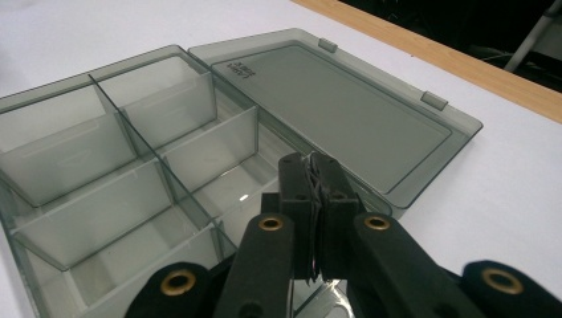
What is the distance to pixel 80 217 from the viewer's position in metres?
0.131

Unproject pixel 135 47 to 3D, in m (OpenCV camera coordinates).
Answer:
(-0.146, -0.113, 0.290)

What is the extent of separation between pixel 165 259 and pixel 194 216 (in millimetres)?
55

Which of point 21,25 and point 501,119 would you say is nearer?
point 501,119

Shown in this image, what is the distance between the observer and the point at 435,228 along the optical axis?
173mm

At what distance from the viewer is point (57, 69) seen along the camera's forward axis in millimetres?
259

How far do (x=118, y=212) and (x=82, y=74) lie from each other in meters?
0.106

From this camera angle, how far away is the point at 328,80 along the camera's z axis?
0.266m

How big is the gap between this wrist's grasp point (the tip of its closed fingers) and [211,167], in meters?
0.082

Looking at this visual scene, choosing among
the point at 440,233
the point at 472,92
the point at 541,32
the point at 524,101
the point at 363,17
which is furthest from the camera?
the point at 541,32

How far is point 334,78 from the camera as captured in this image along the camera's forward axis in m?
0.268

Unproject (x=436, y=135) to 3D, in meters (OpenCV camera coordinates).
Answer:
(0.123, -0.018, 0.225)

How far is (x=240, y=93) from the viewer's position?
0.181 metres

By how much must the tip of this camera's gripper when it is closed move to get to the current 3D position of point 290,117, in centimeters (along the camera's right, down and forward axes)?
(-0.1, -4.0, 11.7)

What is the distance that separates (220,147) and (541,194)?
21.6cm

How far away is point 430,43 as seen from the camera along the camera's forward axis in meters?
0.371

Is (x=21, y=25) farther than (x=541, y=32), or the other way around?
(x=541, y=32)

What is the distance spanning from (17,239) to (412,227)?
19.4 cm

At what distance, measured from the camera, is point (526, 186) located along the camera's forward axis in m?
0.198

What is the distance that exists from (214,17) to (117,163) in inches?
9.26

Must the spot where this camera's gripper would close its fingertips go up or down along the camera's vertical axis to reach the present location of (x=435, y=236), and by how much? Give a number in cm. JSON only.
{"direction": "down", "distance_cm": 4.0}

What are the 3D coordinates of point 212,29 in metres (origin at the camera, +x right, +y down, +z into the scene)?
(-0.076, -0.145, 0.323)

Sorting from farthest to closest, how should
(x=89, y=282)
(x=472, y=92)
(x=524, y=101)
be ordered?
(x=524, y=101)
(x=472, y=92)
(x=89, y=282)

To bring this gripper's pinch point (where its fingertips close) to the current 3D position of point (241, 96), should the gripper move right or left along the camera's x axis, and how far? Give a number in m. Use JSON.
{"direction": "left", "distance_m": 0.033}

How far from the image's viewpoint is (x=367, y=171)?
197 millimetres

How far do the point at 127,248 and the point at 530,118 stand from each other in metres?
0.323

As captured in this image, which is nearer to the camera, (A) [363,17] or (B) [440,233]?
(B) [440,233]
